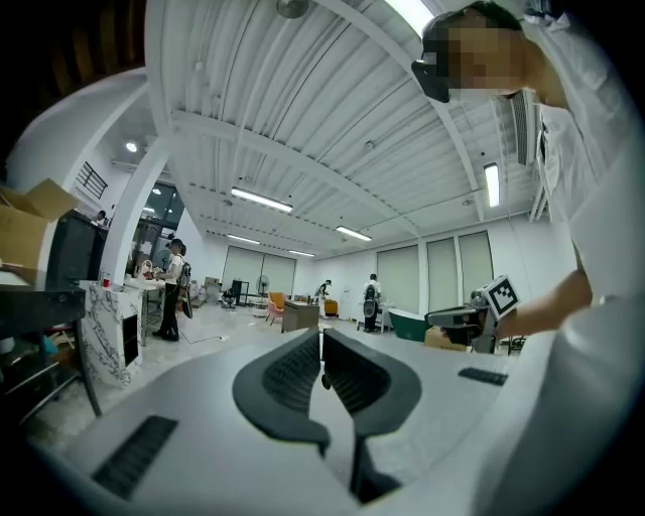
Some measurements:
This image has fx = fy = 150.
* **the surface at (299, 186) range from camera:** 9.0 feet
* **depth at the surface at (263, 272):** 19.9 feet
* **farther one between the surface at (262, 335) and the surface at (412, 156):** the surface at (262, 335)
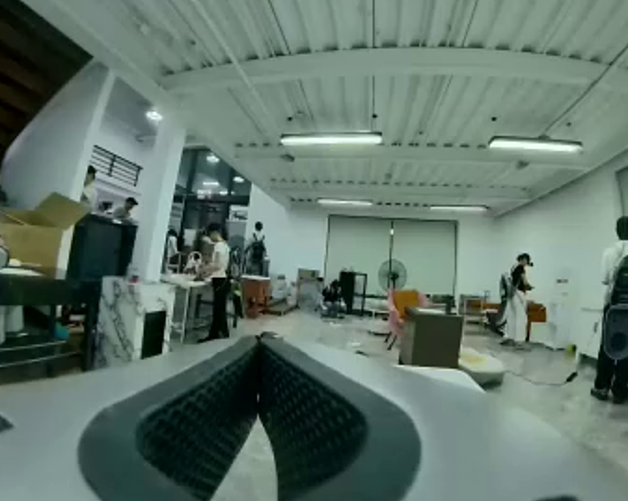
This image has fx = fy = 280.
* **the surface at (103, 34) range from camera:** 4.7 feet
* **depth at the surface at (233, 43):** 6.4 feet
* **farther one between the surface at (436, 345) and the surface at (418, 30):** the surface at (436, 345)
